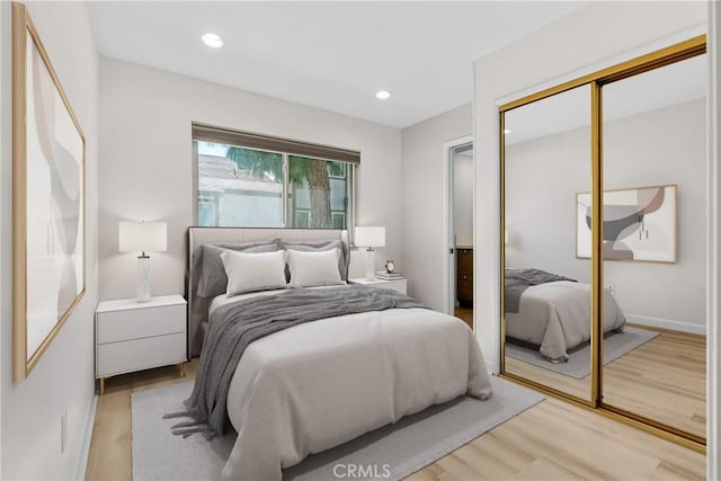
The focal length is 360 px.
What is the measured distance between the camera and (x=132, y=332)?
106 inches

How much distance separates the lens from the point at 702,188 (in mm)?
1984

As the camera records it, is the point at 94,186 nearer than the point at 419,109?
Yes

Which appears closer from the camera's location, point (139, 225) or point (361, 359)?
point (361, 359)

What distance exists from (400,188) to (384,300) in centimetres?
259

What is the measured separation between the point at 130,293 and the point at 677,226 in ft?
13.1

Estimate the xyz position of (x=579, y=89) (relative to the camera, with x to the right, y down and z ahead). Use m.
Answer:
(1.48, -1.02, 2.45)

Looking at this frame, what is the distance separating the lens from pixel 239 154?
3.85 metres

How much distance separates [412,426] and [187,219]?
2652 mm

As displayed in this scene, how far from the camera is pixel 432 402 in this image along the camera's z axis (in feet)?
7.41

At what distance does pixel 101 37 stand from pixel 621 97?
12.1 feet

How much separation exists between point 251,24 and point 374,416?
2704mm

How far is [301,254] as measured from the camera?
3516 millimetres

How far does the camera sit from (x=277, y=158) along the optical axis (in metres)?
4.09

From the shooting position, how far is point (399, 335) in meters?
2.15

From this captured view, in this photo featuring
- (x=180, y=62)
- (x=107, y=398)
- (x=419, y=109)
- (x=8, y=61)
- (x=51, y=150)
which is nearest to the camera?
(x=8, y=61)

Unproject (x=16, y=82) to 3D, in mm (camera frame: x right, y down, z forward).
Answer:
(-806, -369, 850)

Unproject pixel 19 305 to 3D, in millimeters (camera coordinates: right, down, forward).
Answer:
(-793, 152, 844)

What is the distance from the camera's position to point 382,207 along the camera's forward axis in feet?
15.7

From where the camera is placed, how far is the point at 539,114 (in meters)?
2.72

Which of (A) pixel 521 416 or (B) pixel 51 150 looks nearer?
(B) pixel 51 150

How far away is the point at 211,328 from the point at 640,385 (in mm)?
2838

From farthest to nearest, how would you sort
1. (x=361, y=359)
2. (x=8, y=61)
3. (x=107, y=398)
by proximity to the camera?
(x=107, y=398) → (x=361, y=359) → (x=8, y=61)
